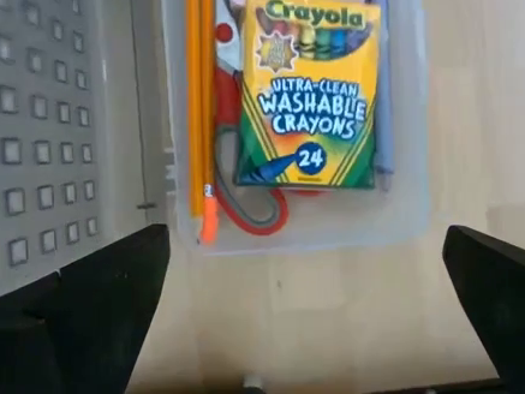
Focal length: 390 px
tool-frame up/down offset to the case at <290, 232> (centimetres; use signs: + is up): -5.5
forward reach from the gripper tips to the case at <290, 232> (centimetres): 11.7
